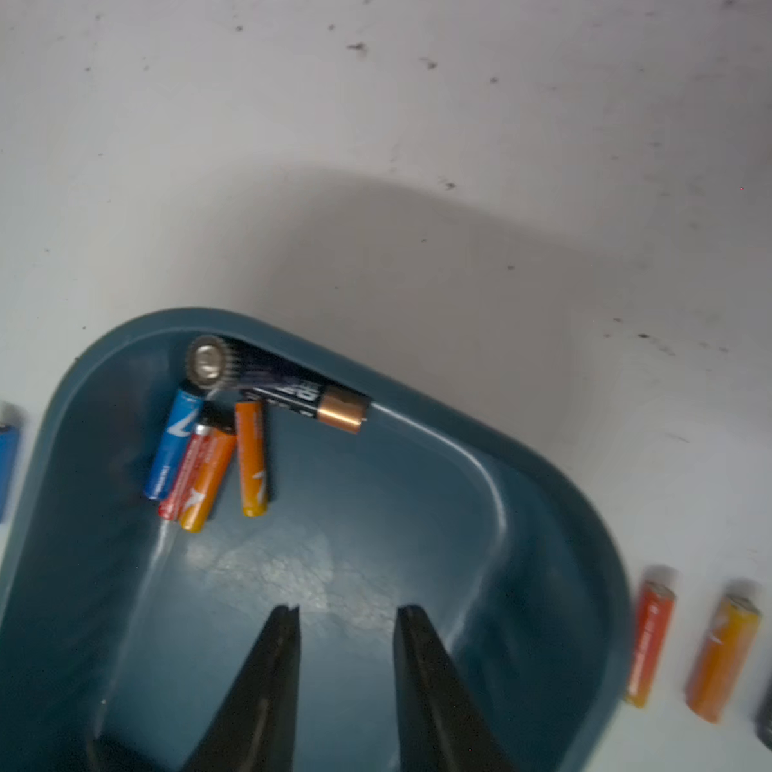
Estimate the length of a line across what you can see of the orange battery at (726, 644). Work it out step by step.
Physical size ≈ 4.4 cm
Endpoints: (700, 716), (744, 598)
Size in pixels = √((744 - 700)² + (716 - 598)²) = 126 px
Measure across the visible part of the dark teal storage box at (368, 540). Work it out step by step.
Physical size ≈ 16.4 cm
Endpoints: (9, 540), (610, 540)
Size in pixels = 610 - 9 = 601 px
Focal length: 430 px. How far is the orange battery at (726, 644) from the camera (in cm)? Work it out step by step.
Distance = focal length · physical size / size in pixels = 430 · 4.4 / 126 = 15.0 cm
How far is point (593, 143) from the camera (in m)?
0.151
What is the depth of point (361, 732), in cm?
18.6
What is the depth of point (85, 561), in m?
0.160
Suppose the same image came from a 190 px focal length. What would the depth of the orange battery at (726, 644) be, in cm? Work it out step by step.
Distance = focal length · physical size / size in pixels = 190 · 4.4 / 126 = 6.6 cm
